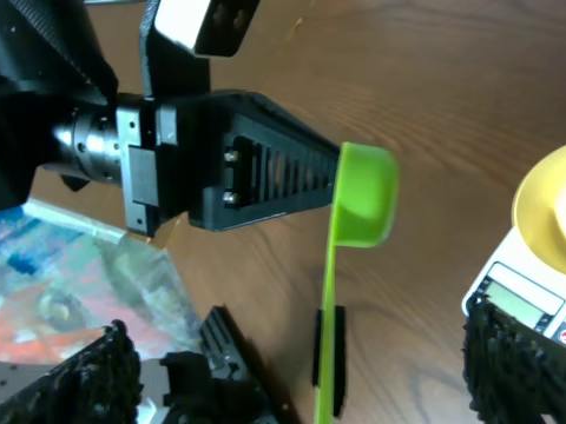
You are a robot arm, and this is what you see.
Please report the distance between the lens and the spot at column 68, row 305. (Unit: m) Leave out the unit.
0.947
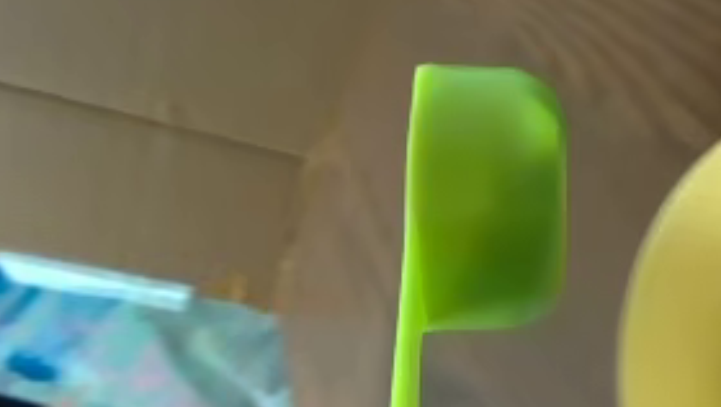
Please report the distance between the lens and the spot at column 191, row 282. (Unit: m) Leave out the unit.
1.045
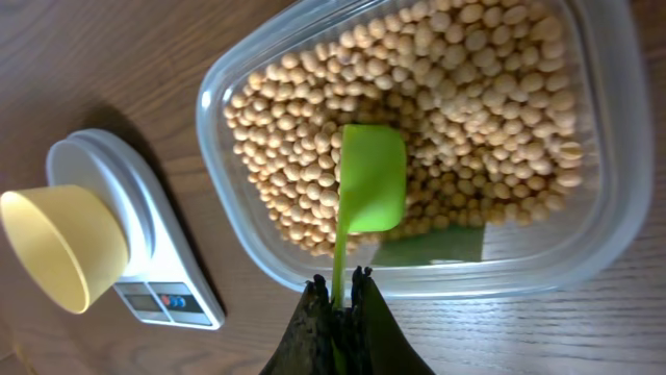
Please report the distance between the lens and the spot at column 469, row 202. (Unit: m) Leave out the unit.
0.137
